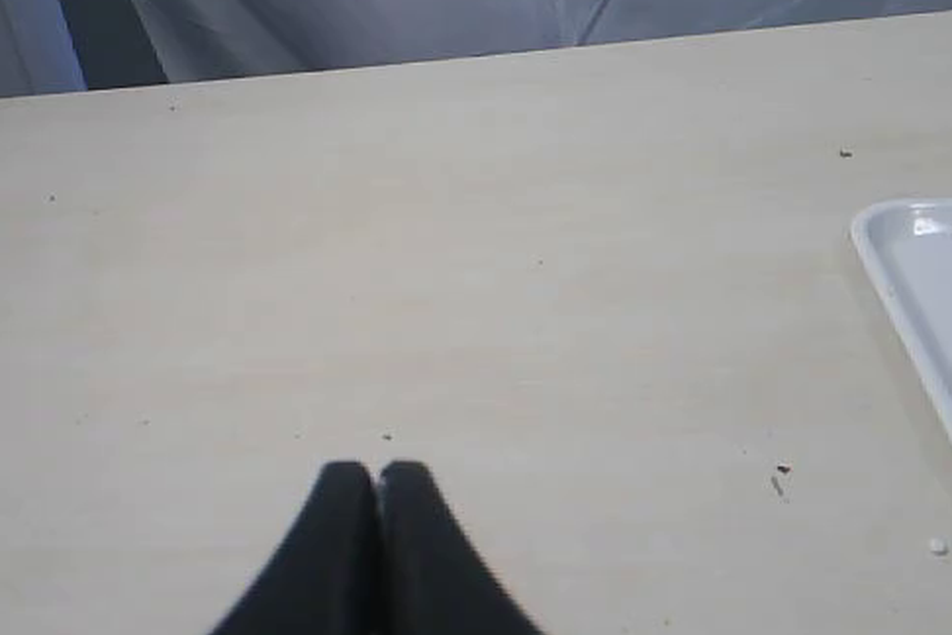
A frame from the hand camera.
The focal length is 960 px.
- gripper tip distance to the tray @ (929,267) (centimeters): 38.1
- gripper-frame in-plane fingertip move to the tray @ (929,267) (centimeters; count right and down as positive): [23.8, 7.2]
